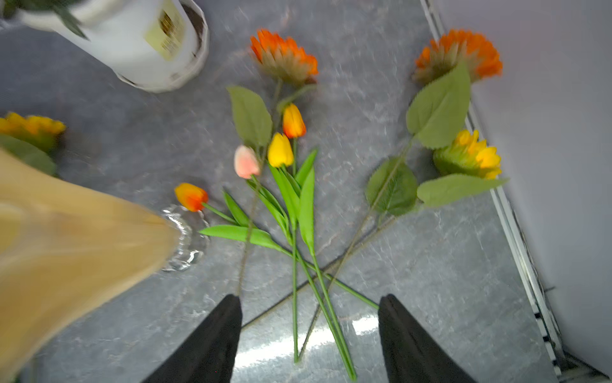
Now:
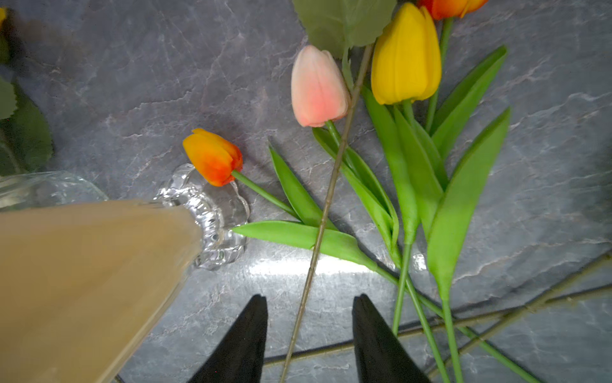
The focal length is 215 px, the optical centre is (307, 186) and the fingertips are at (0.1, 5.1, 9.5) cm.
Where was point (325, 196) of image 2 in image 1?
[253, 214]
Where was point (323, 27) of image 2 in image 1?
[248, 138]
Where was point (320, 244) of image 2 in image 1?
[250, 236]
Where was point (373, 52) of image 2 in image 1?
[267, 147]
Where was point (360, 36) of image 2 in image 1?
[262, 142]
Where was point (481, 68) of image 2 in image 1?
[310, 153]
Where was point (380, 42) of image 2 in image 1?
[269, 145]
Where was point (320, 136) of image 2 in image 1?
[249, 183]
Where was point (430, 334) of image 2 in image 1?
[314, 286]
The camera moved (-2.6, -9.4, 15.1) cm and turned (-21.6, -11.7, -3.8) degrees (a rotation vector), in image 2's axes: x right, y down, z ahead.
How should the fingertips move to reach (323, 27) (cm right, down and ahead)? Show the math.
In image 1: (248, 138)
Lens distortion: small
Without the rotation = (248, 138) rotated by (21.6, 11.7, 3.8) degrees = (294, 40)
Shift in x = 294 - 323 = -29 px
Pixels from centre = 294 - 307 = -13 px
Depth = (focal length × move right - pixels from centre × move ahead) / shift = (215 × (-2.6) - (-13) × 15.1) / (-29) = (-559 - (-196.3)) / (-29) = -362.7 / (-29) = 12.5 cm
Right of the camera ≈ 0.9 cm
Down from the camera ≈ -8.6 cm
Offset = (right, down, depth) - fingertips = (0.9, -8.6, 12.5) - (0.1, 5.1, 9.5) = (0.8, -13.7, 3.0) cm
Would the fingertips close on that exact spot? no
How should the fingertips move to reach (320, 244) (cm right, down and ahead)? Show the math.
In image 1: (250, 236)
Lens distortion: small
Without the rotation = (250, 236) rotated by (21.6, 11.7, 3.8) degrees = (296, 151)
Shift in y = 151 - 244 = -93 px
Pixels from centre = 151 - 186 = -35 px
Depth = (focal length × move down - pixels from centre × move ahead) / shift = (215 × (-9.4) - (-35) × 15.1) / (-93) = (-2021 - (-528.5)) / (-93) = -1492.5 / (-93) = 16.0 cm
Right of the camera ≈ 1.0 cm
Down from the camera ≈ 4.0 cm
Offset = (right, down, depth) - fingertips = (1.0, 4.0, 16.0) - (0.1, 5.1, 9.5) = (0.9, -1.1, 6.5) cm
Would the fingertips close on that exact spot? no
